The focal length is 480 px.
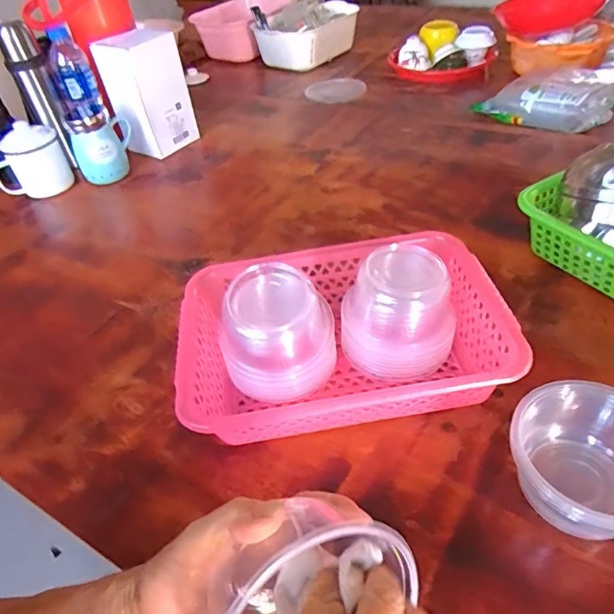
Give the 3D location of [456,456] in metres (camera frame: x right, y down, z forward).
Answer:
(0.134, 0.134, 0.432)

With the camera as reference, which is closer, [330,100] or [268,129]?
[268,129]

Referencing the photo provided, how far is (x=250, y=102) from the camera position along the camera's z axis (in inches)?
45.35

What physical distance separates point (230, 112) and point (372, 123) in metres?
0.366

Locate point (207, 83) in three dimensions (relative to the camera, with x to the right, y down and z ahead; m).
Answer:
(-0.278, -0.627, 1.357)

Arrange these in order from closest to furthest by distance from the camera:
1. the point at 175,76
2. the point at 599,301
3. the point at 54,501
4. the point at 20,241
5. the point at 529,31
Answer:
the point at 54,501 → the point at 599,301 → the point at 20,241 → the point at 175,76 → the point at 529,31

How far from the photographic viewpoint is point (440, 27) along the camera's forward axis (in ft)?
3.980

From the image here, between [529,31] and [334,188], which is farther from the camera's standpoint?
[529,31]

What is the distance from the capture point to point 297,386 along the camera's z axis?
474 mm

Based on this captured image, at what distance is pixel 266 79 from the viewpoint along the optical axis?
131.7 cm

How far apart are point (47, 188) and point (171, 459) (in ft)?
2.327

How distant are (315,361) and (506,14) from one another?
1058 mm

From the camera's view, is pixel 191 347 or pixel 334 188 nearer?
pixel 191 347

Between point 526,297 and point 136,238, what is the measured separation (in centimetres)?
57.0

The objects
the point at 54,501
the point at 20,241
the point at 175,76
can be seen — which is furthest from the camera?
the point at 175,76

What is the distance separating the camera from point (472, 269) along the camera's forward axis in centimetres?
50.6

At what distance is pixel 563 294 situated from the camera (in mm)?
565

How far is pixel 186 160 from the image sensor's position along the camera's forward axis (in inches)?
37.57

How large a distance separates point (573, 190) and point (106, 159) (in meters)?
0.755

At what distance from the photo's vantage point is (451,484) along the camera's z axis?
41.4 cm

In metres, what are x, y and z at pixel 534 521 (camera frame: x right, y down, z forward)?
(0.181, 0.170, 0.384)

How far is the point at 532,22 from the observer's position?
3.541 feet

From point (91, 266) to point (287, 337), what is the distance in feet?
1.328
